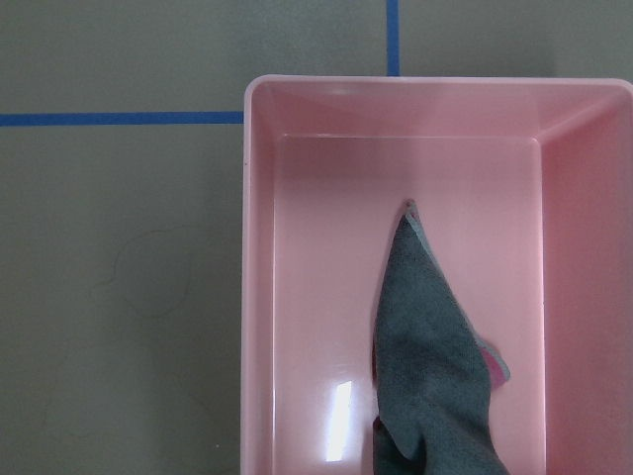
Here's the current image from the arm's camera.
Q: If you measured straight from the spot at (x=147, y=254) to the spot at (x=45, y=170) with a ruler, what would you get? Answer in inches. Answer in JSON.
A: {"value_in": 4.3}
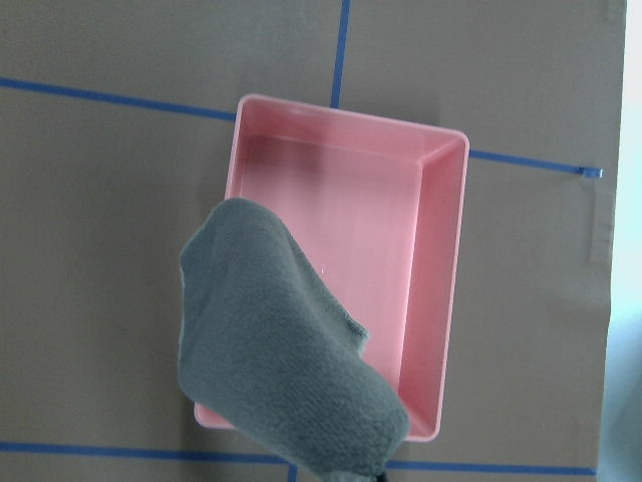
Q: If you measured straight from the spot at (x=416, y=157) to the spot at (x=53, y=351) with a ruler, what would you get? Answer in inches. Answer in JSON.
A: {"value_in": 18.8}
